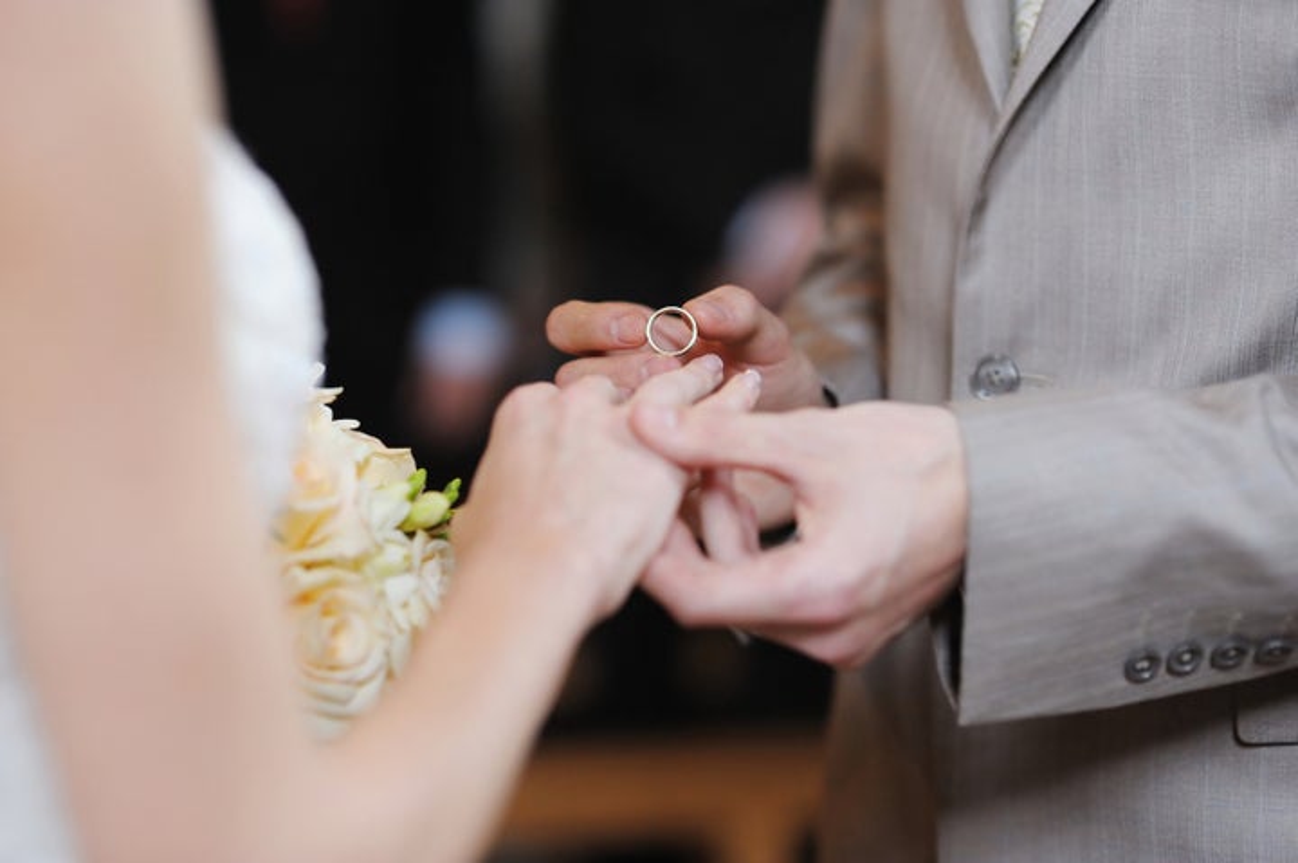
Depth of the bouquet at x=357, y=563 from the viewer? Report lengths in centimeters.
115.4
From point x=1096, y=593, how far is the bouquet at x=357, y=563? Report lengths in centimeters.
35.4
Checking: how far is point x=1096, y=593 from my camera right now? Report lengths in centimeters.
122.5
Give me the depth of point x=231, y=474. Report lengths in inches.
37.6
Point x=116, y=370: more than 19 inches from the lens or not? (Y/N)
Y.
